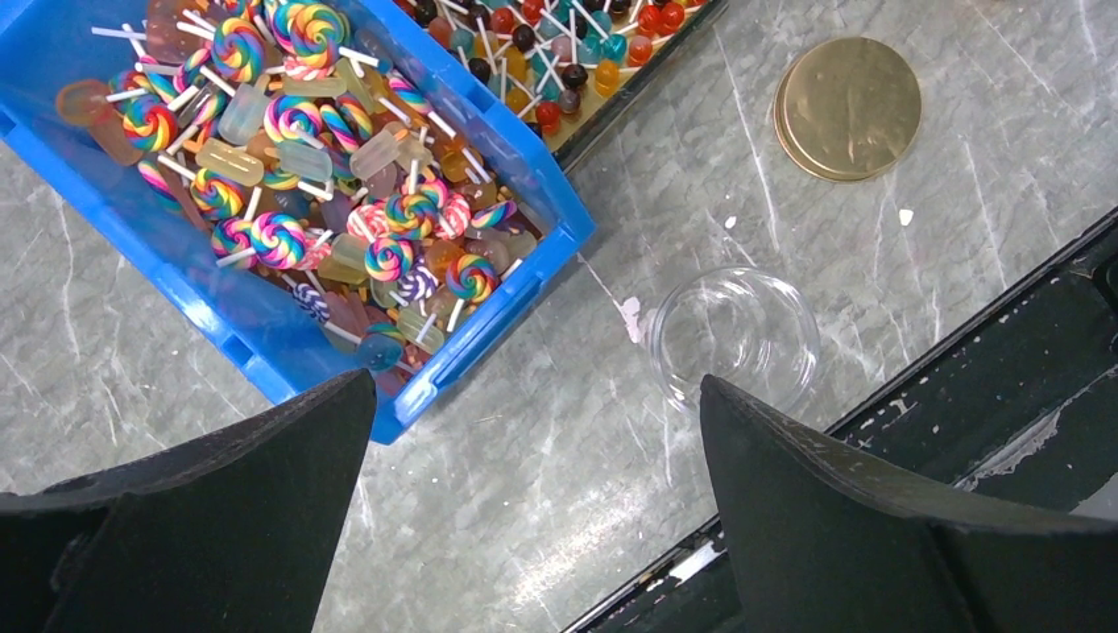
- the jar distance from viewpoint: 34.0 centimetres
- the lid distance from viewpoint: 33.2 centimetres
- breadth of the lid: 8.6 centimetres
